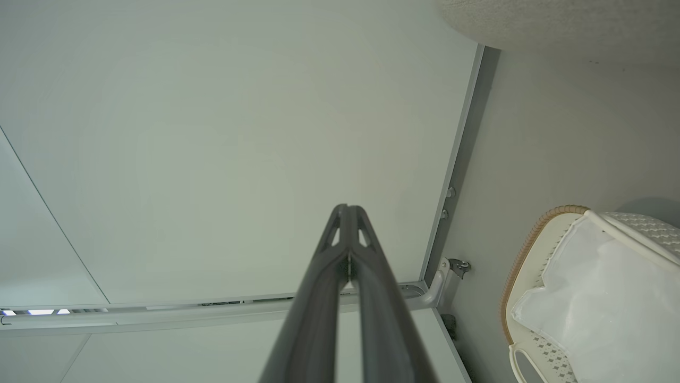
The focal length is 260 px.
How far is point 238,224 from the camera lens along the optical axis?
2.518 ft

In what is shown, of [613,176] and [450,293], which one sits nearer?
[613,176]

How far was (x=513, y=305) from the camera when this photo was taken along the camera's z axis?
0.455 m

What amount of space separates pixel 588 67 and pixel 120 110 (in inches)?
36.64

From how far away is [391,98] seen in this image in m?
0.651

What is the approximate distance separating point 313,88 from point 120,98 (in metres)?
0.428

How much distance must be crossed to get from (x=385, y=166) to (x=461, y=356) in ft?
2.272

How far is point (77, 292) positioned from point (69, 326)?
0.329 feet

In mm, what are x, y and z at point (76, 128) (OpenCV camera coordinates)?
(-603, -141, 572)

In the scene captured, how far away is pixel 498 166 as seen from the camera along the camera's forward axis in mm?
677

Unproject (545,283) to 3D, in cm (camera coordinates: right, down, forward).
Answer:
(34.4, 15.6, 42.9)

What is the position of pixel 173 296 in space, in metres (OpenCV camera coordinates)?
(-0.559, 0.356, 0.864)

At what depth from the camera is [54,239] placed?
0.685 meters

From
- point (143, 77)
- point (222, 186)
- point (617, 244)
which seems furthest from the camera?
point (222, 186)

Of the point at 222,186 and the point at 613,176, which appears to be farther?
the point at 222,186

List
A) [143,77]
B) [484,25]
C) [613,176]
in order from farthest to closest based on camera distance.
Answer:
[143,77] → [613,176] → [484,25]

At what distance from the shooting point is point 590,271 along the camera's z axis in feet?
1.272

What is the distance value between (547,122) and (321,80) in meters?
0.491

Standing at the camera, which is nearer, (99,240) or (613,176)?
(613,176)

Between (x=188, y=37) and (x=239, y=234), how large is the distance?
20.28 inches

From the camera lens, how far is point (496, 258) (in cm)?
68.5

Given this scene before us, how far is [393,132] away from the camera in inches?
27.43

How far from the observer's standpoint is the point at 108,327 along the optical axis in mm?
765
